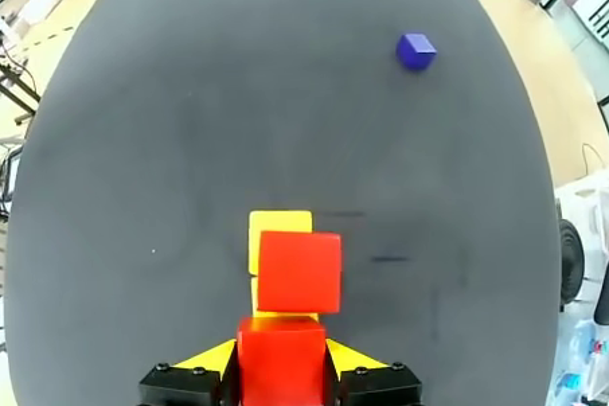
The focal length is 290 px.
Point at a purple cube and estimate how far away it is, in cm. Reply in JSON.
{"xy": [414, 51], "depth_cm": 22.9}
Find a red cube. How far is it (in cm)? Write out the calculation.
Position in the image: (299, 262)
Endpoints: (258, 272), (340, 272)
Size in the image = 340 - 258 = 82 px
True size: about 3.0 cm
Depth = focal length * true size / size in the image = 290 * 3.0 / 82 = 10.6 cm
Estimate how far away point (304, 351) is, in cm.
9.4
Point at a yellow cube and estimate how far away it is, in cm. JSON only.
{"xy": [262, 219], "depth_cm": 13.3}
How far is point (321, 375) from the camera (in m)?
0.093
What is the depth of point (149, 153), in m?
0.228
